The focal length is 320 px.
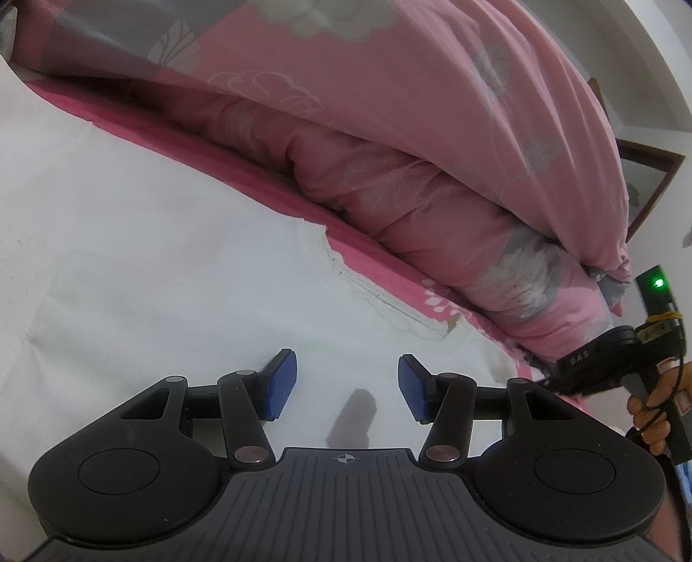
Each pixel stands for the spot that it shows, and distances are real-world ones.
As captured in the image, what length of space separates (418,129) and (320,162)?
8.1cm

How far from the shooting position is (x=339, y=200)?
0.29m

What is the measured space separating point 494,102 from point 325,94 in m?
0.13

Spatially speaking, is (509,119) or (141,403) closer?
(141,403)

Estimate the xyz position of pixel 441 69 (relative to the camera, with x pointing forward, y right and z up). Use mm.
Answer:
(190, 68, 156)

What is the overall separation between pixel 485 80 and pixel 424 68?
5.3 cm

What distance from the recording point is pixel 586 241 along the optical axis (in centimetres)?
30.6

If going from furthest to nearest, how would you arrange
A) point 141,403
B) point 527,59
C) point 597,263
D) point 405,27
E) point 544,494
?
point 597,263, point 527,59, point 405,27, point 141,403, point 544,494

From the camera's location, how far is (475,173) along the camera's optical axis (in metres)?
0.24

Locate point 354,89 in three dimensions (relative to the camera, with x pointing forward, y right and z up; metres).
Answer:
(0.192, 0.004, 0.133)

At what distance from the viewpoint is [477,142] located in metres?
0.22

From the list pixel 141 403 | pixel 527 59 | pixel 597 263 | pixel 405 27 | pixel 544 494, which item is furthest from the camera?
pixel 597 263

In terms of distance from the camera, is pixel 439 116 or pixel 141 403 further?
pixel 439 116

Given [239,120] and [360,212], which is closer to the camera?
[239,120]

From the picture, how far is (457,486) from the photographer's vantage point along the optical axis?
2.03 inches

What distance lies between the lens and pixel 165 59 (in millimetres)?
158

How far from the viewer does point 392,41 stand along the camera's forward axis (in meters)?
0.17

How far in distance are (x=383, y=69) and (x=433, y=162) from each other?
8.6 cm

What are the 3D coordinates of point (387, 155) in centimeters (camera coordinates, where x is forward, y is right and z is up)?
(23.8, 3.1, 10.1)

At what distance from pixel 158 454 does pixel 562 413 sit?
10.4cm

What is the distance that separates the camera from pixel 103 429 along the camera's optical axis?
0.06 m

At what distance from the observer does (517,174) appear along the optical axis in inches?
9.61

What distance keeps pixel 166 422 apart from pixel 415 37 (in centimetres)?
25.4
